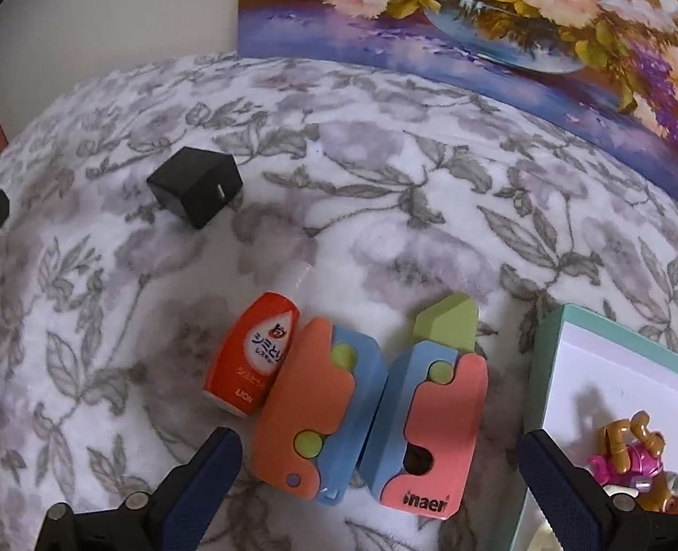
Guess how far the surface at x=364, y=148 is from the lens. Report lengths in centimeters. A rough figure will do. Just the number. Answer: 22
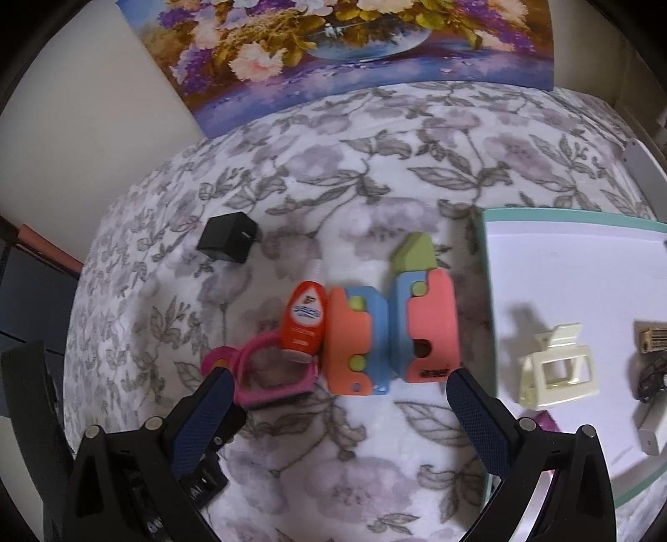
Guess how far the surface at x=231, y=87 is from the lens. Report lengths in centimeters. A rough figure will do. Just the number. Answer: 27
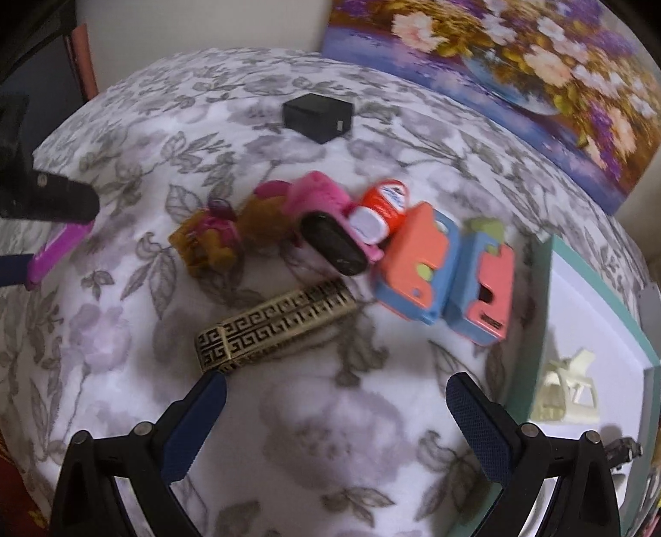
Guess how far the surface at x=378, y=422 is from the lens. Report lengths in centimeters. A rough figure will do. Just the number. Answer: 11
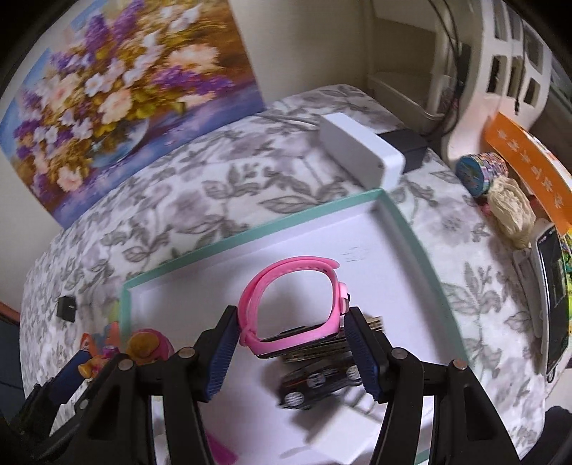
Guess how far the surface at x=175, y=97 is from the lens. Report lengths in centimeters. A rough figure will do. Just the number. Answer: 26
